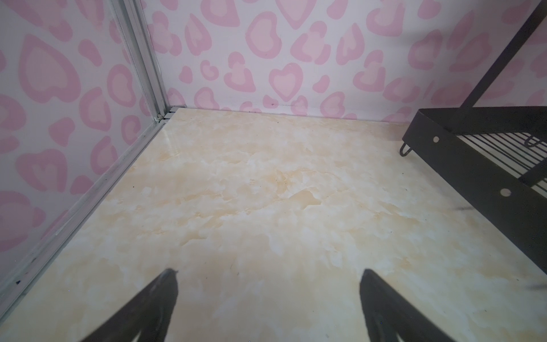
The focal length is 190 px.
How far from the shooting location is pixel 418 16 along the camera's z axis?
337 mm

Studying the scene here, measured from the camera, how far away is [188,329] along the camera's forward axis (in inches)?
6.28

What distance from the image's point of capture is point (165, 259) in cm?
19.8

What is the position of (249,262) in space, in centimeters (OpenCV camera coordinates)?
(-1.8, 8.9, 20.0)

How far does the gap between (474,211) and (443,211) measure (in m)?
0.045

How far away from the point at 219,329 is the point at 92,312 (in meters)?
0.112

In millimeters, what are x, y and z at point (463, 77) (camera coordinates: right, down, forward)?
(405, -178, 390)

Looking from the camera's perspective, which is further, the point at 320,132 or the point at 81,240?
the point at 320,132

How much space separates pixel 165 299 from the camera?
0.085 m

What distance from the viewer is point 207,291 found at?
7.07 inches

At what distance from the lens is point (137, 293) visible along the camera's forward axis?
17.6 centimetres

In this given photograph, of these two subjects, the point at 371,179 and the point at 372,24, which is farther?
the point at 372,24

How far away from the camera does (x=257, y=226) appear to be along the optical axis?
0.230 m

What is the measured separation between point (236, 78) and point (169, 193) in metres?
0.280

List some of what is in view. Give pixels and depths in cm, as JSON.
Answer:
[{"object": "marble tabletop", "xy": [251, 192], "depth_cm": 26.5}, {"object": "dish rack", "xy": [473, 174], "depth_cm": 22.8}]

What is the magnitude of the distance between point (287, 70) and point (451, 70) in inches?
12.99

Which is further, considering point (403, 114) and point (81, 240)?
point (403, 114)

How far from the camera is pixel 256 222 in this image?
23.4 cm
